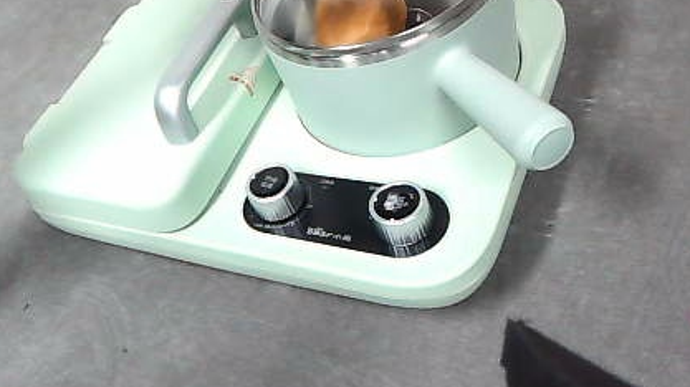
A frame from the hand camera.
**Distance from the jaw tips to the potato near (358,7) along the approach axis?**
Roughly 35.1 cm.

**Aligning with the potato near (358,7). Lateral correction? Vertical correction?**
Right: 6.7 cm and up: 0.2 cm.

